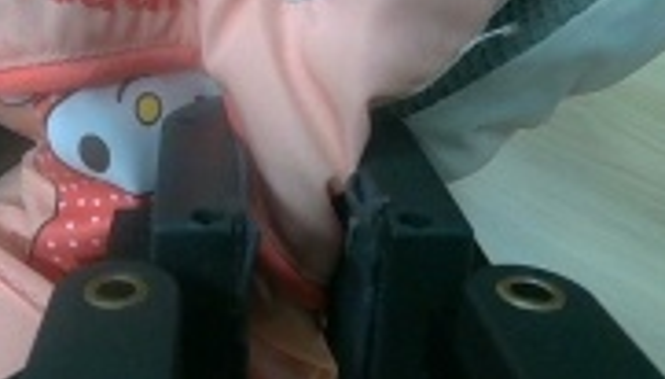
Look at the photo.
> How far does pixel <211, 115> sit from pixel <567, 75>, in inches? Leave out the unit.
1.8
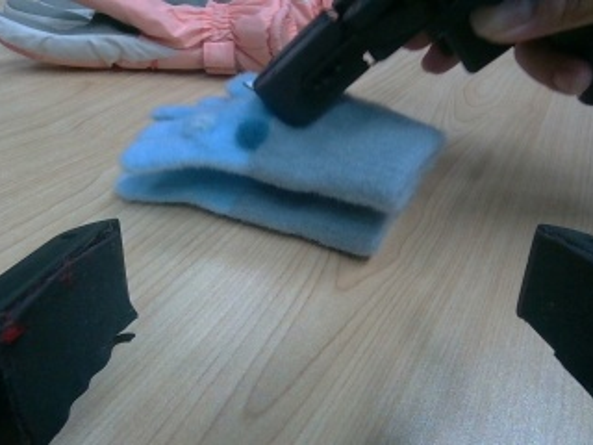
> How far does pixel <551, 332> sit from pixel <264, 84>, in inches? Leave out the unit.
4.8
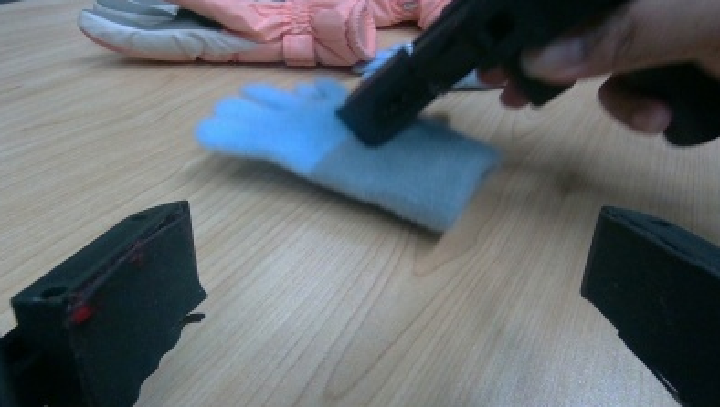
> How far does pixel <600, 8> sit from pixel <333, 92>, in inches? Leave out the unit.
4.9
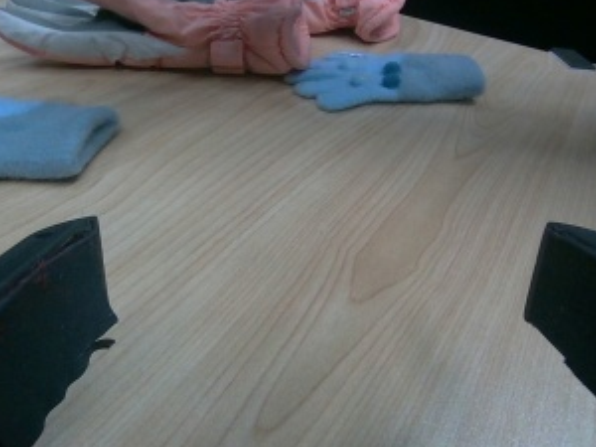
> How far does pixel <104, 134> sit from pixel <328, 203>, in inches? Leave out the unit.
4.7
